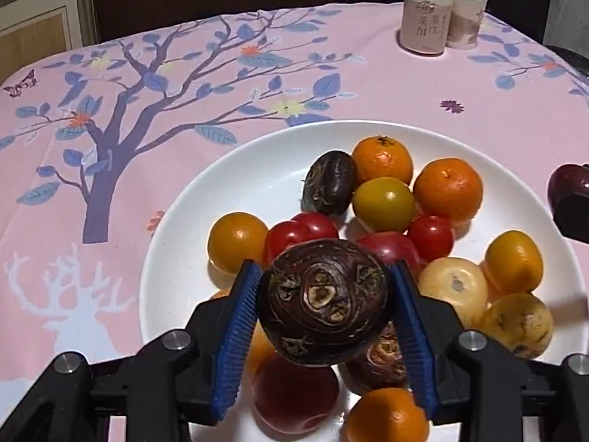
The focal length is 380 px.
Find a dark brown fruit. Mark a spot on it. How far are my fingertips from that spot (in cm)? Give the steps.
Where the fingertips would meet: at (322, 275), depth ~ 13.1 cm
Dark brown fruit: at (323, 305), depth ~ 10.1 cm
Forward = object depth - fingertip depth = 10.1 - 13.1 = -3.0 cm
Right of the fingertips ~ 0.0 cm
Down from the fingertips ~ 0.1 cm
Distance = sqrt(forward**2 + right**2 + down**2) = sqrt((-3.0)**2 + 0.0**2 + 0.1**2) = 3.0 cm
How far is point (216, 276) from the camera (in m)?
0.21
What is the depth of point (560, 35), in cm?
145.2
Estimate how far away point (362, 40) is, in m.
0.49
